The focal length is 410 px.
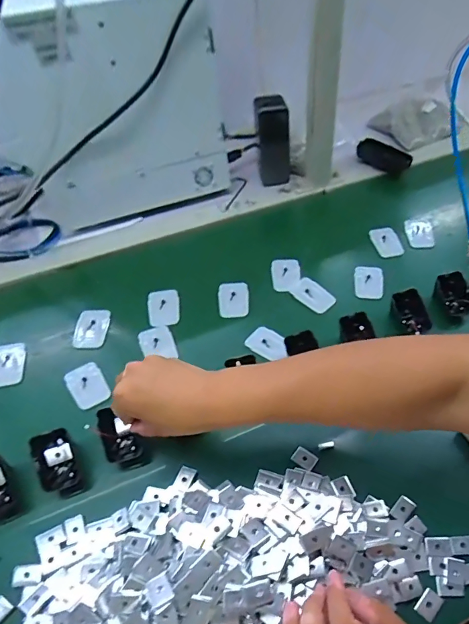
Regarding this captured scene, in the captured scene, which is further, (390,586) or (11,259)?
(11,259)

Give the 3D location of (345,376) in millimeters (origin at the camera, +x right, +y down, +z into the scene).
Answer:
(100, 59, 347)

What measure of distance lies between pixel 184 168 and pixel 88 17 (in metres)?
0.221

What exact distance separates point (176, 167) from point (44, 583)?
64.7 cm

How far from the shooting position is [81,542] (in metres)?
0.424

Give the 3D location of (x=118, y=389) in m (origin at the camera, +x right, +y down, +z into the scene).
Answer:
(-0.106, 0.079, 0.400)

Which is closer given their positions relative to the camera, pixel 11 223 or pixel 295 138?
pixel 11 223

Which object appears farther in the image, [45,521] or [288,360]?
[45,521]

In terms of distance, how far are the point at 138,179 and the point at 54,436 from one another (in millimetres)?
458

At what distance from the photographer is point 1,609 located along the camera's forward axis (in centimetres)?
39.5

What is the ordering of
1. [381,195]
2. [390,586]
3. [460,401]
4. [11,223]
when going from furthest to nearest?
[381,195], [11,223], [390,586], [460,401]

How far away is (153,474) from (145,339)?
20.6cm

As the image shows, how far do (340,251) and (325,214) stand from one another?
98 mm

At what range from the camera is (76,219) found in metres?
0.796

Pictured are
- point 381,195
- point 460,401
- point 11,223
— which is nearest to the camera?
point 460,401

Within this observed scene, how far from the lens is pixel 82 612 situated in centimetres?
36.3

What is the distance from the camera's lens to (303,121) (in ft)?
2.635

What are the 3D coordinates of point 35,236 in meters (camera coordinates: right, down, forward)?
(-0.321, -0.108, 0.793)

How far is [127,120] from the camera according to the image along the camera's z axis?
0.730 m

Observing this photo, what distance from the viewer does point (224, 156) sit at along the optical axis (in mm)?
799

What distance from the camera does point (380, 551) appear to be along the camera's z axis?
0.370 meters

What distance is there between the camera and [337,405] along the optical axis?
0.349 m

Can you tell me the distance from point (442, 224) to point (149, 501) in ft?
2.110
